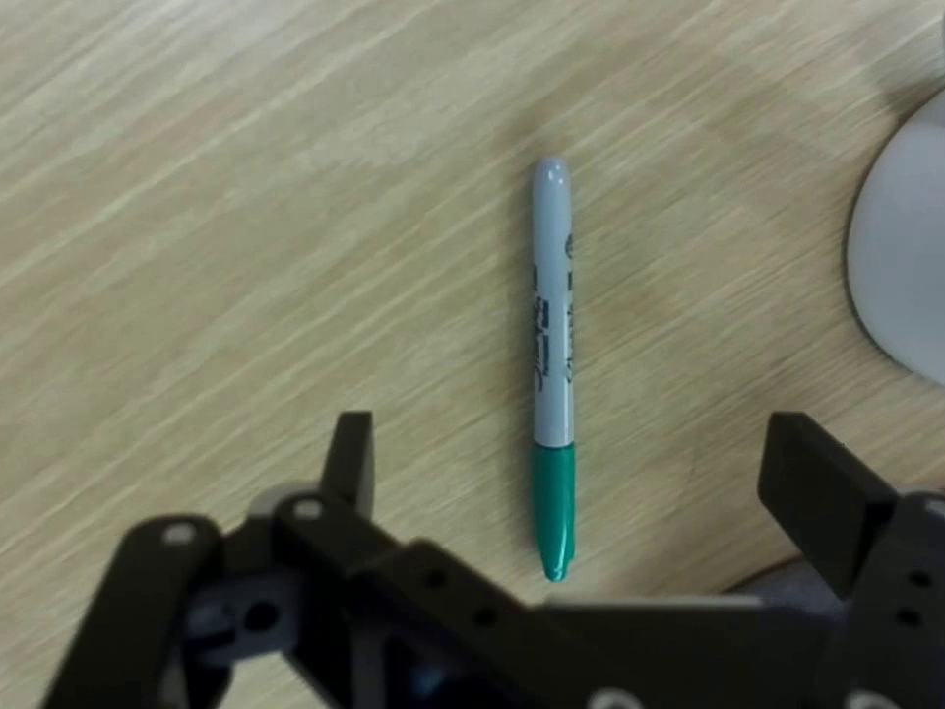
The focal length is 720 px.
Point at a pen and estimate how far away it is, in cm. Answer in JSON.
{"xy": [553, 203], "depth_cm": 19.9}
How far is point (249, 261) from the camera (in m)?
0.203
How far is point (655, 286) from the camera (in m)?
0.217
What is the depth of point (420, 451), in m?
0.227
